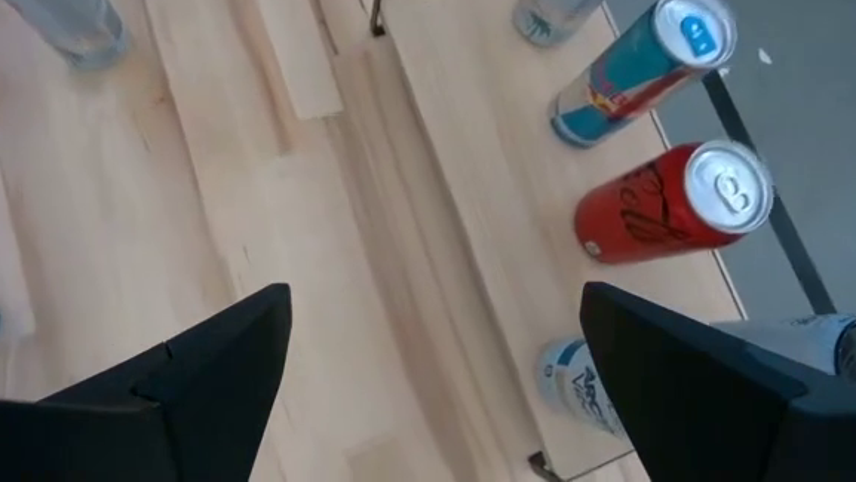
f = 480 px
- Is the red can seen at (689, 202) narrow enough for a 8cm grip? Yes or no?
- Yes
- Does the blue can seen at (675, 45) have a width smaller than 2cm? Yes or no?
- No
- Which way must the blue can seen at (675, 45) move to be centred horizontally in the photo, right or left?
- Left
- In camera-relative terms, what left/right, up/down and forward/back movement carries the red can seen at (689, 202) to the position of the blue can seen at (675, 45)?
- 0.3cm left, then 9.0cm up, then 0.6cm forward
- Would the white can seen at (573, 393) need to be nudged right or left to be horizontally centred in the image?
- Left
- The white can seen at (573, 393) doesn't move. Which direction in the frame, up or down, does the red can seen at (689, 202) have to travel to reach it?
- Down
